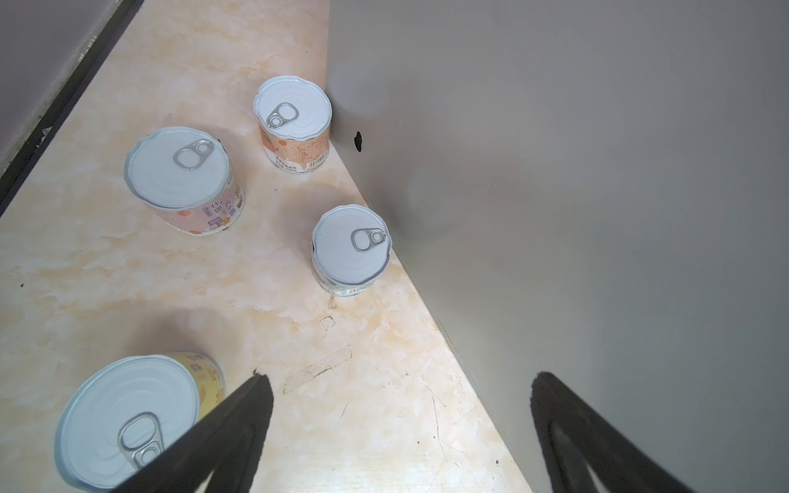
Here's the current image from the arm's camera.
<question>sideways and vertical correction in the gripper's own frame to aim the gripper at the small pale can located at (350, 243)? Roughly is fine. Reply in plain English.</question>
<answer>To center the small pale can located at (350, 243) on the tool axis, the gripper moves 42 mm to the left and 34 mm down.</answer>
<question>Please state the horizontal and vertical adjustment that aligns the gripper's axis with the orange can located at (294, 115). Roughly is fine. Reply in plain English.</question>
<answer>The alignment correction needed for the orange can located at (294, 115) in the gripper frame is 102 mm to the left and 63 mm up.</answer>
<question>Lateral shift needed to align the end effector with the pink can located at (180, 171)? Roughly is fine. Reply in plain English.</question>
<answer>The left/right displacement of the pink can located at (180, 171) relative to the tool tip is 182 mm to the left.</answer>
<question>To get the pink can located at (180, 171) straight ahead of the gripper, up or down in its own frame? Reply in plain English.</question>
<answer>In the end effector's frame, pointing straight at the pink can located at (180, 171) requires the gripper to move up.</answer>
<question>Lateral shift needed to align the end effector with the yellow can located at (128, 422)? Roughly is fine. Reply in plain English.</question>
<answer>The left/right displacement of the yellow can located at (128, 422) relative to the tool tip is 173 mm to the left.</answer>
